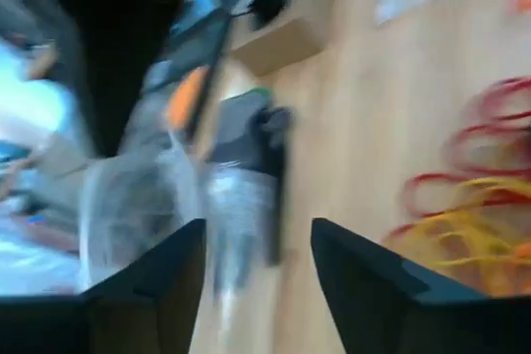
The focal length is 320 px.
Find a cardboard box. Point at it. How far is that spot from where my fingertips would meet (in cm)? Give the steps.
Where the fingertips would meet: pixel (262, 235), depth: about 11.0 cm
Cardboard box: pixel (268, 48), depth: about 37.1 cm
Forward = object depth - fingertip depth = 37.1 - 11.0 = 26.1 cm
Right of the fingertips: about 3.1 cm
Down from the fingertips: about -17.2 cm
Straight-line distance = sqrt(forward^2 + right^2 + down^2) = sqrt(26.1^2 + 3.1^2 + (-17.2)^2) = 31.4 cm
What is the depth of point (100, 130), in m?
0.134
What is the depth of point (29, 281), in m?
0.928
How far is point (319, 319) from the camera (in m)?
0.217
